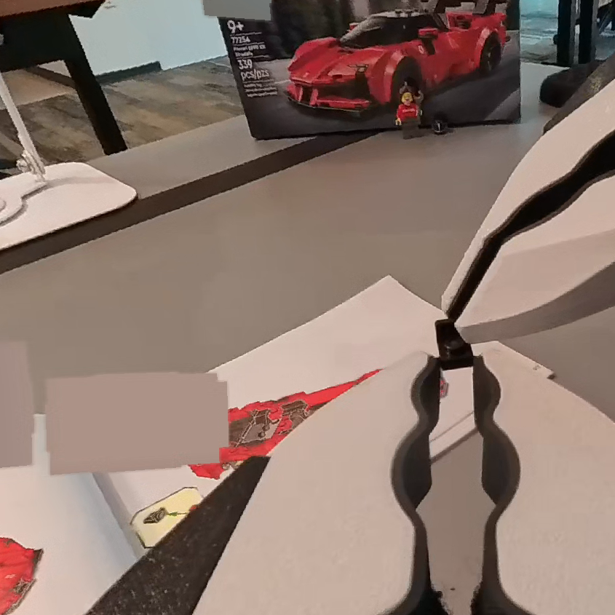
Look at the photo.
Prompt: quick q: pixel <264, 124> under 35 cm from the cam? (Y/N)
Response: N

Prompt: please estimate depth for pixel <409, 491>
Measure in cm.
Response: 9.3

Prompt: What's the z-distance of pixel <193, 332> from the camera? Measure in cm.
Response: 35.0

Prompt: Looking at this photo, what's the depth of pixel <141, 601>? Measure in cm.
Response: 7.5

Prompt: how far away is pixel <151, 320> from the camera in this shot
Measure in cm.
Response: 37.0

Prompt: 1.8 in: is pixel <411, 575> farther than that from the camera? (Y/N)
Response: Y

